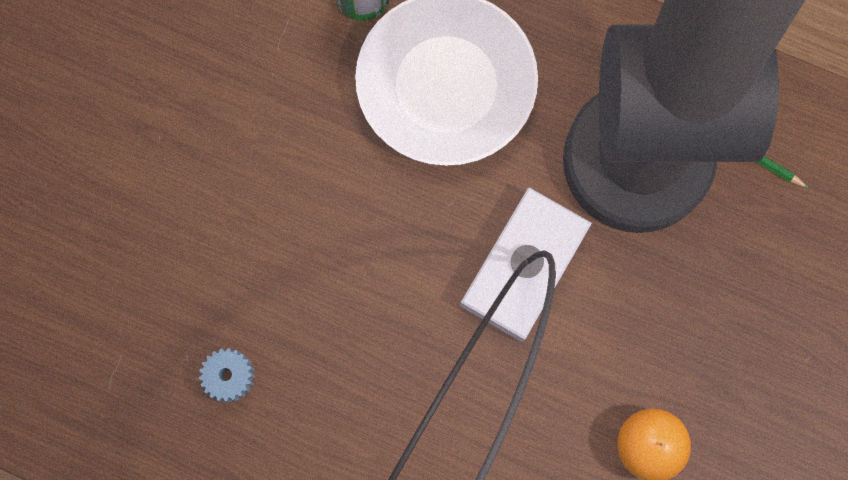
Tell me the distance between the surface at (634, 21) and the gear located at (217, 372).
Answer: 52.1 centimeters
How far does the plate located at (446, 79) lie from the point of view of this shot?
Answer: 106.0 centimeters
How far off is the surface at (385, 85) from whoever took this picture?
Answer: 105.4 centimeters
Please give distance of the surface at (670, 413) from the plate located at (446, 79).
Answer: 37.5 centimeters
